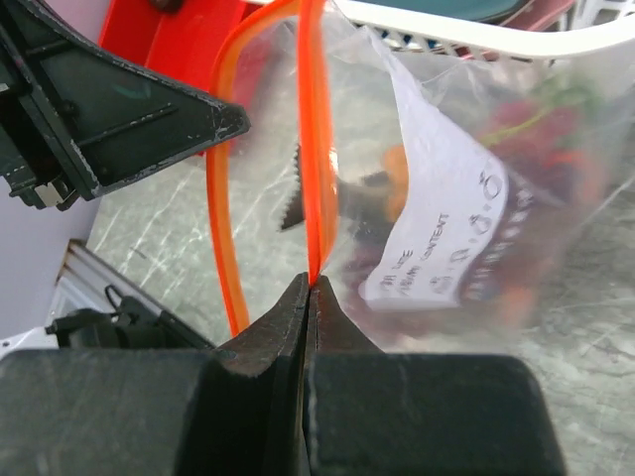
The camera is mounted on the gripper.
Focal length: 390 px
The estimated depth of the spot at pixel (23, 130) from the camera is 15.8cm.
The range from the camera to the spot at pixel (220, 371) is 3.9cm.
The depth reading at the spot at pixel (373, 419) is 3.0cm.
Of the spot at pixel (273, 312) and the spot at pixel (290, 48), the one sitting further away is the spot at pixel (290, 48).
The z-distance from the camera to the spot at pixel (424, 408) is 3.1cm.
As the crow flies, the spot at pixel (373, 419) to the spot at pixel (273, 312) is 7.5cm.
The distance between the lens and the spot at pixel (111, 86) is 17.3cm.
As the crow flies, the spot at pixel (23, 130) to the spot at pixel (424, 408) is 19.2cm.
